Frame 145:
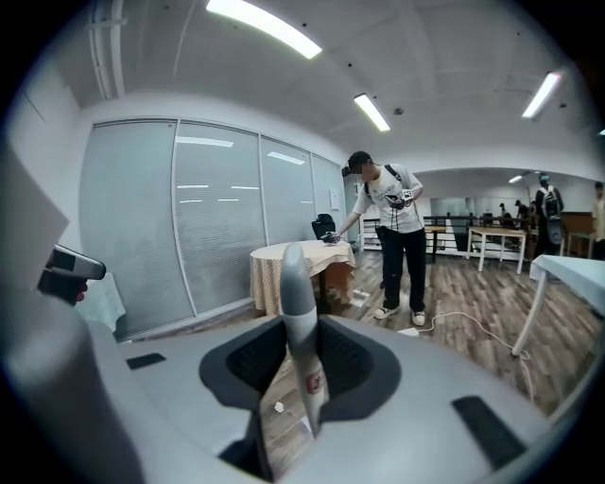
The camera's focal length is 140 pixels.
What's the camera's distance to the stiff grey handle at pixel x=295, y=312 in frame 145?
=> 0.09 meters.
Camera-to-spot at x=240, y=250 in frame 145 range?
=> 1.70 meters.
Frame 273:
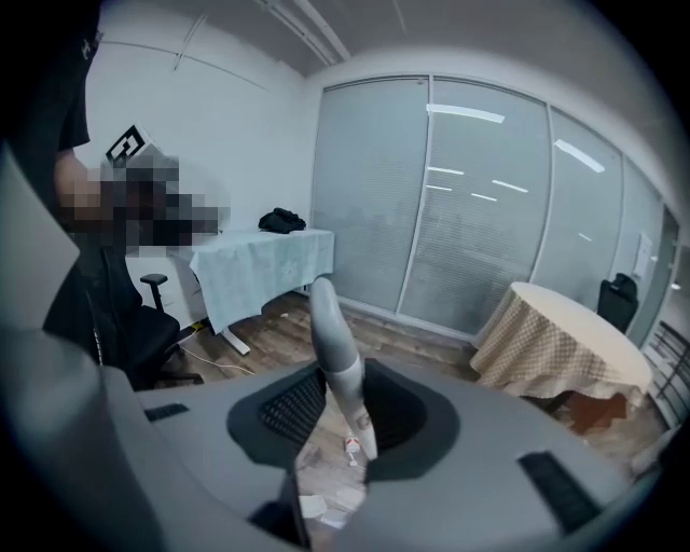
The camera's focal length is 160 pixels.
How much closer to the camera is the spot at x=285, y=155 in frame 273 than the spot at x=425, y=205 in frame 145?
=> 2.17 meters.
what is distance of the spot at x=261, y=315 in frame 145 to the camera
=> 1.50 meters.
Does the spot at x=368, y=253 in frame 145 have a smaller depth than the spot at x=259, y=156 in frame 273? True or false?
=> False.
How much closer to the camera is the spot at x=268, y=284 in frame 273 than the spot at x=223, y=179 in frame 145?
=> 0.47 meters.
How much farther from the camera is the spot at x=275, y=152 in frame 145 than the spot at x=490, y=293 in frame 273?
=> 0.84 meters.
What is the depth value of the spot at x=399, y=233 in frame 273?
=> 1.34 meters.
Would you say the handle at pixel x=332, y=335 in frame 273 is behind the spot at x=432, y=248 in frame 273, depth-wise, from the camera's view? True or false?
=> False.
